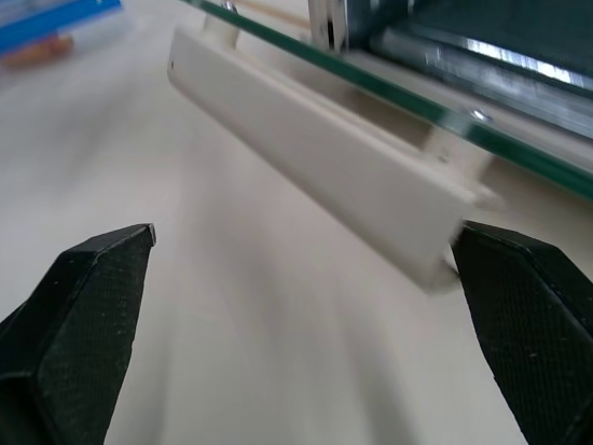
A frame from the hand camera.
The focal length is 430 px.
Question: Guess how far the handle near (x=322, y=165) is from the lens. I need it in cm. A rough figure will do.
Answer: 11 cm or so.

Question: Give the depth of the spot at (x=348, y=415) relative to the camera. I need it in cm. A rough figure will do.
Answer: It's roughly 15 cm from the lens.

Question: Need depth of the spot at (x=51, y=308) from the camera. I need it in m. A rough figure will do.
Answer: Close to 0.06 m.

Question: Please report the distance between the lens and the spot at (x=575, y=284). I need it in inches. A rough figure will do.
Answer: 3 in or so.

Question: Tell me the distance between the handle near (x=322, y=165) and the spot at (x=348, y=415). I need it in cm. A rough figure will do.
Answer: About 9 cm.

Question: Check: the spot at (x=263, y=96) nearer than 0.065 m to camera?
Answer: no

